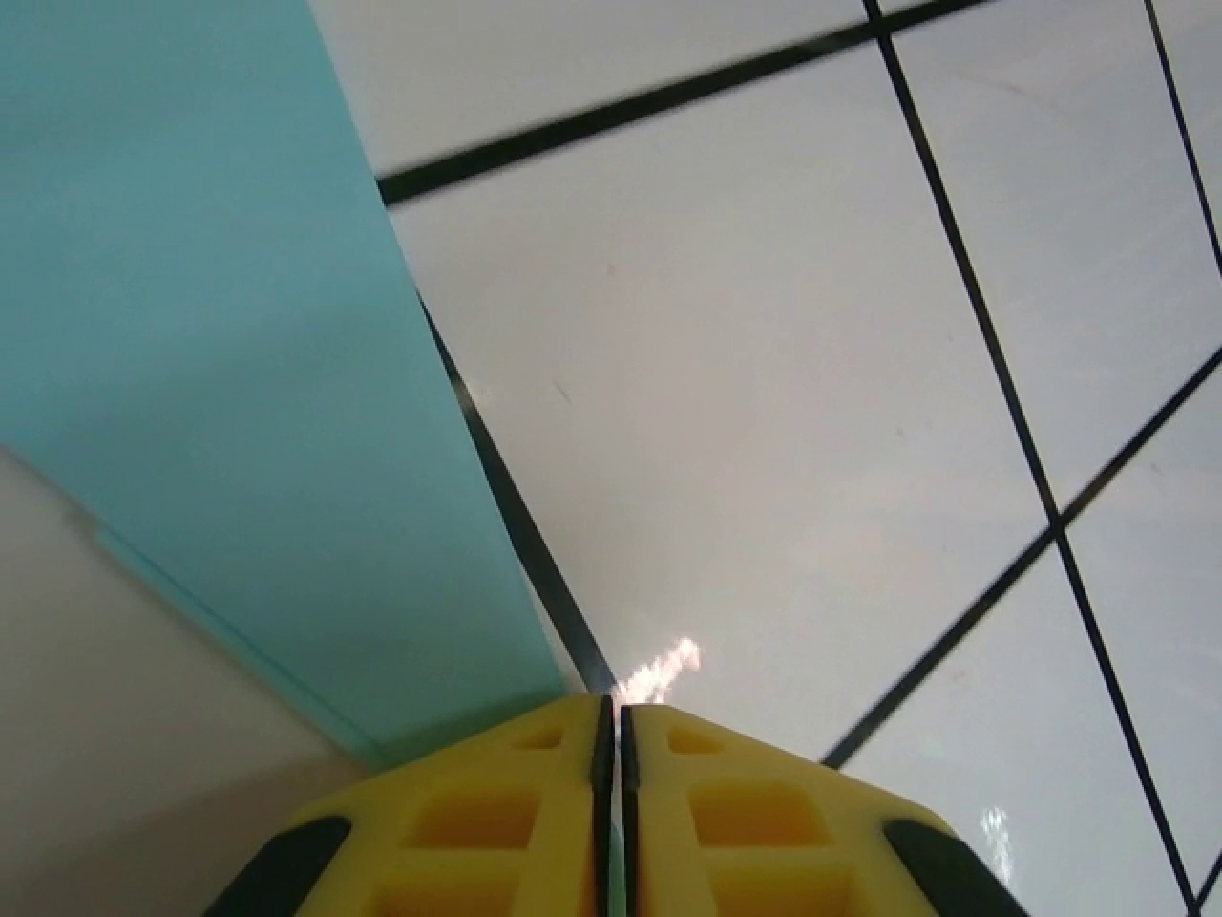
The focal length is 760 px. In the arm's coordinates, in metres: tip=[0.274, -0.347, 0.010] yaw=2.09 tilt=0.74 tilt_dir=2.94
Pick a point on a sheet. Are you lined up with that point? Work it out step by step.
Sheet: at (210, 383)
Going straight down, the gripper lands at: (600, 729)
Error right in the picture ≈ -0.047 m
Error up in the picture ≈ 0.042 m
Picture right, in the arm's axes = (cos(yaw), sin(yaw)) = (cos(2.09), sin(2.09)) = (-0.496, 0.868)
Picture up, in the arm's axes = (-sin(yaw), cos(yaw)) = (-0.868, -0.496)
Move = error right · picture right + error up · picture up = -0.047 · (-0.496, 0.868) + 0.042 · (-0.868, -0.496) = (-0.013, -0.062) m
Goal = tip + move = (0.274, -0.347) + (-0.013, -0.062) = (0.261, -0.409) m
Length of the move = √((-0.013)² + (-0.062)²) = 0.063 m
Lined up (within 0.02 m)? 0.063 ≥ 0.02, so no
